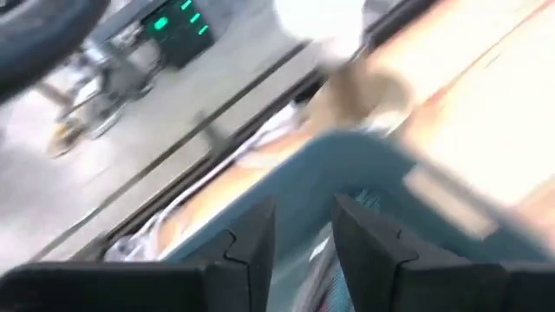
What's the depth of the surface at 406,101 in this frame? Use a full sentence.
The z-distance from the camera to the surface at 406,101 is 0.27 m.

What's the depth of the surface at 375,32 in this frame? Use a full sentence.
The z-distance from the camera to the surface at 375,32 is 0.33 m.

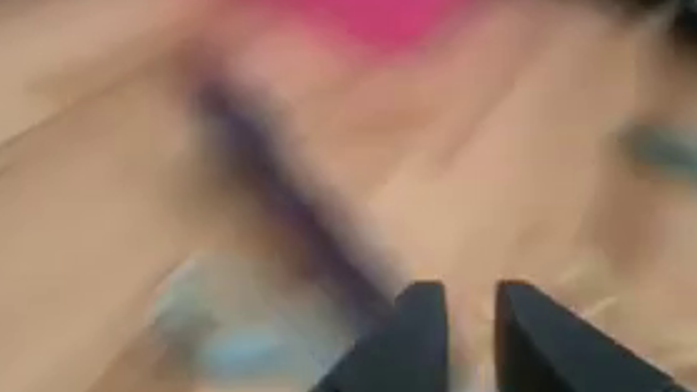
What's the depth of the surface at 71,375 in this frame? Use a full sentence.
The z-distance from the camera to the surface at 71,375 is 0.27 m.

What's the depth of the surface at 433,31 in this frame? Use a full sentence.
The z-distance from the camera to the surface at 433,31 is 0.52 m.

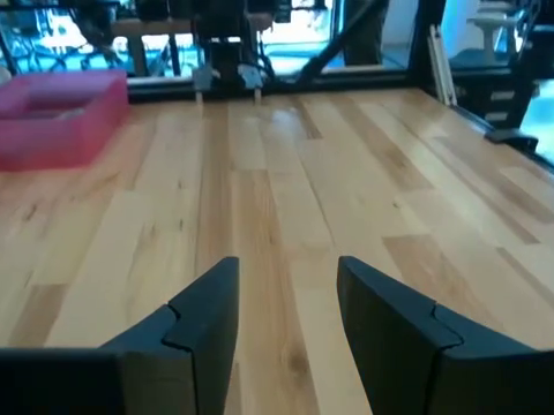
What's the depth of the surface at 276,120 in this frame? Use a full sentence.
The z-distance from the camera to the surface at 276,120 is 0.59 m.

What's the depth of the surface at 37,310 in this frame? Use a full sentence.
The z-distance from the camera to the surface at 37,310 is 0.27 m.

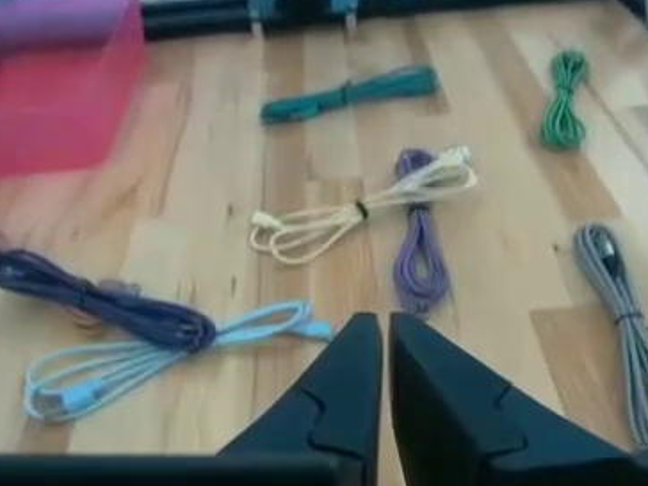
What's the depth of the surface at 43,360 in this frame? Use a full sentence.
The z-distance from the camera to the surface at 43,360 is 0.35 m.

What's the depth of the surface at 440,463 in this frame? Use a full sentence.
The z-distance from the camera to the surface at 440,463 is 0.07 m.

